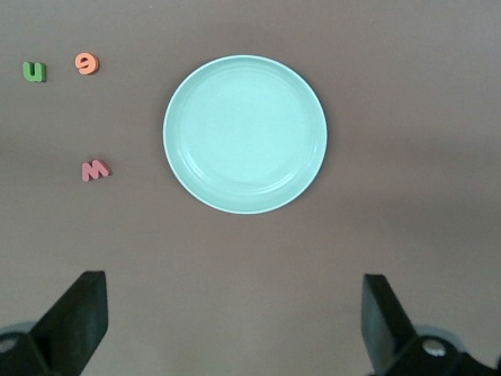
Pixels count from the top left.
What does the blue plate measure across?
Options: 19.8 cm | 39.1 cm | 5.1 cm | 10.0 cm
19.8 cm
